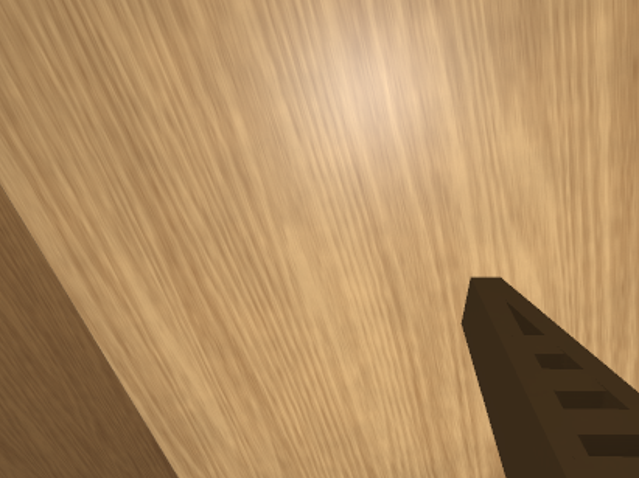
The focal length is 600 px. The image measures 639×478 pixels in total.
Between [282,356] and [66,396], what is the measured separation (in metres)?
1.20

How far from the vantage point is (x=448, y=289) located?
1.660 feet

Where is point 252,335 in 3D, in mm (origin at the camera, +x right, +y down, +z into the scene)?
(-58, 83, 527)

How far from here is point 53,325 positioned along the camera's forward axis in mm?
1400

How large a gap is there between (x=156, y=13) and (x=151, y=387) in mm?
341

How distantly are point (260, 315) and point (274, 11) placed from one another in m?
0.25

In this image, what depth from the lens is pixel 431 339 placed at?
53.7 cm

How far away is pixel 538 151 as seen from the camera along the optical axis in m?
0.43

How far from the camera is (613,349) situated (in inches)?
21.78

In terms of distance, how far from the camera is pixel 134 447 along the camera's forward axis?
5.443 feet

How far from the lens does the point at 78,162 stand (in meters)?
0.42

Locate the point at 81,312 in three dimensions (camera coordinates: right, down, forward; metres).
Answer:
(-0.200, 0.061, 0.505)

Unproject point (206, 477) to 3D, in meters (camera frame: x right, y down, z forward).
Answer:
(-0.117, 0.244, 0.636)

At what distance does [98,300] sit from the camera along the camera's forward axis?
498mm

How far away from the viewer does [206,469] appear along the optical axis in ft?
2.06
